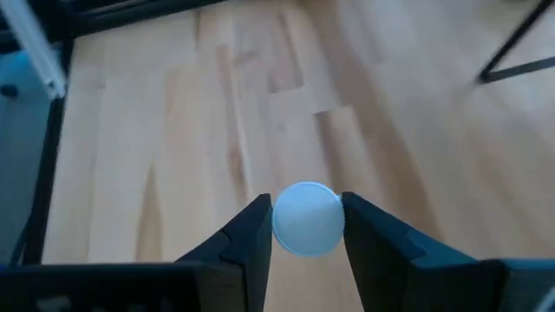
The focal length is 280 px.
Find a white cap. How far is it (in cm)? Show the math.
Position in the image: (307, 215)
Endpoints: (308, 182), (308, 256)
Size in the image = 256 - 182 = 74 px
Physical size: about 2.6 cm
Depth = focal length * physical size / size in the image = 280 * 2.6 / 74 = 9.8 cm
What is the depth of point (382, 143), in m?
0.299
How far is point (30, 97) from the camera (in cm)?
37.8
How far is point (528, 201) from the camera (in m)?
0.262
